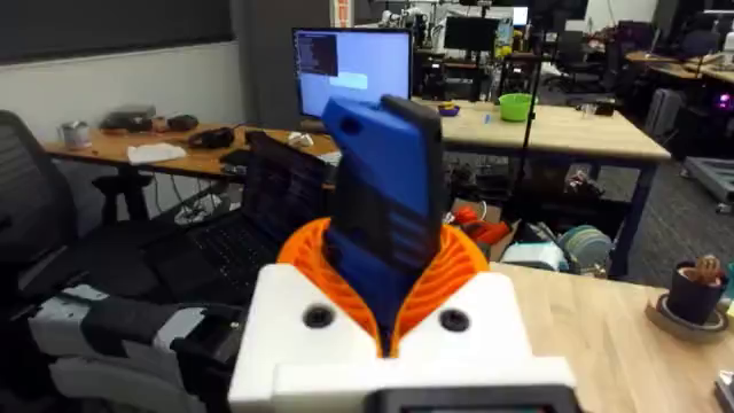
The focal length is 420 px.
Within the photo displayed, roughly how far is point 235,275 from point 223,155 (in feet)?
3.130

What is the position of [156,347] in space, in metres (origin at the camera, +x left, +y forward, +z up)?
(0.204, 0.397, -0.139)

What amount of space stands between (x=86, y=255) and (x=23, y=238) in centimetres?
19.7

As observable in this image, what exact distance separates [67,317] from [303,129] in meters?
1.854

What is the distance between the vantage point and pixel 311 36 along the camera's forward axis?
1.567 metres

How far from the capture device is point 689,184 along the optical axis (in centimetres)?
405.2

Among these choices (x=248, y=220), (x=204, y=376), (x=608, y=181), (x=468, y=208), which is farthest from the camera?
(x=608, y=181)

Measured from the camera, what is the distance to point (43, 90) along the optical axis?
1.737 meters

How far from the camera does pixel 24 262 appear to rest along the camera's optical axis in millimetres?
1100

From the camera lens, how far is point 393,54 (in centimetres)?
139.6

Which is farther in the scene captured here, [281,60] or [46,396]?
[281,60]

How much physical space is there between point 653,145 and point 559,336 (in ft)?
6.541

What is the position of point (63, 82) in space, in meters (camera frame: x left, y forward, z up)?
(1.339, 1.818, 0.516)

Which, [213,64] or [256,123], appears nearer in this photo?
[213,64]

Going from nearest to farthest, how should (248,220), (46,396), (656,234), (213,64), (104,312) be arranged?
(104,312), (46,396), (248,220), (213,64), (656,234)

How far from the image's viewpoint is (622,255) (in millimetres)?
2270

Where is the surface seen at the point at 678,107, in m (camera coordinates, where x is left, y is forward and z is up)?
(-3.437, 4.684, 1.045)

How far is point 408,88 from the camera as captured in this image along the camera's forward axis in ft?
4.673

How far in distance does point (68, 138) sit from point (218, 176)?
0.690 metres

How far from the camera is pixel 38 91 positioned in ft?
5.650

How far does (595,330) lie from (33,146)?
1.897 m

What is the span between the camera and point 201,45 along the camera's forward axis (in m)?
2.623

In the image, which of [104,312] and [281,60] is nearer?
[104,312]
